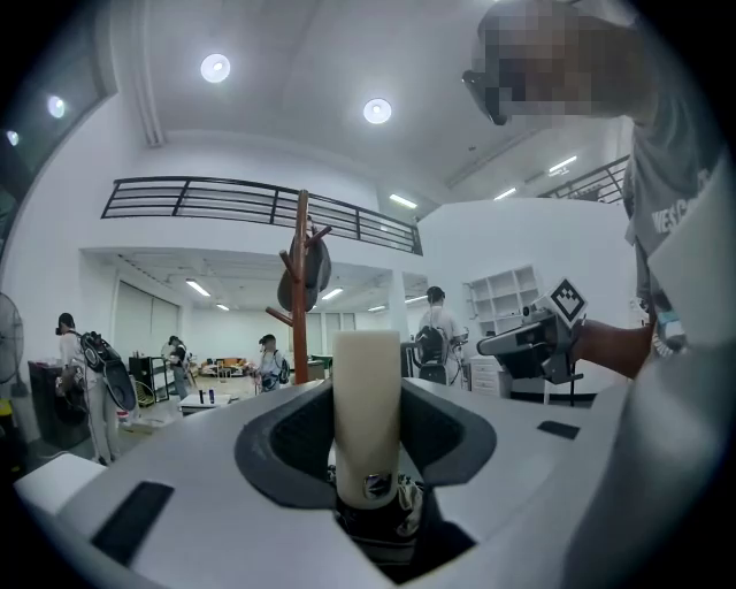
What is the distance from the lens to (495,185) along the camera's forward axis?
4304 millimetres

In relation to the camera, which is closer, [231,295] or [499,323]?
[499,323]

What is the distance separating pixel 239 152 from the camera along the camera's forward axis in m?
2.21

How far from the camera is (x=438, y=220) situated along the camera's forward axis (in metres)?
3.27

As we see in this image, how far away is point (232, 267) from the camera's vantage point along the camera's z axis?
268.1 centimetres

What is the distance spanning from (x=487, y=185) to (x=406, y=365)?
19.764ft

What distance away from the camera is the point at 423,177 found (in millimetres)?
4083

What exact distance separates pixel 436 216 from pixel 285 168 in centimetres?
313.4

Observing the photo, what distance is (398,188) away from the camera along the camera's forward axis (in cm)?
412.2

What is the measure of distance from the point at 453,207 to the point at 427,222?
0.71 metres

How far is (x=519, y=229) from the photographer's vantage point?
1.93 m

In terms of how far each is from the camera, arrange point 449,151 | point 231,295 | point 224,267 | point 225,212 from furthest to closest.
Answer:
point 231,295 > point 449,151 > point 224,267 > point 225,212

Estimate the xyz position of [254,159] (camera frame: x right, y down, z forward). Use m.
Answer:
(-1.977, -2.460, 2.349)

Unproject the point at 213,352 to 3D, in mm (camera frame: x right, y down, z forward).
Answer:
(-5152, 1987, 4663)

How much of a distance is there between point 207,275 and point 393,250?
361.3 centimetres

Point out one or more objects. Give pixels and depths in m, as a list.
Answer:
- cream handle (365, 403): 0.092 m

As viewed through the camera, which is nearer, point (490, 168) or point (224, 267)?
point (224, 267)

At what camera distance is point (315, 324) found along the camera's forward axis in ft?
19.93
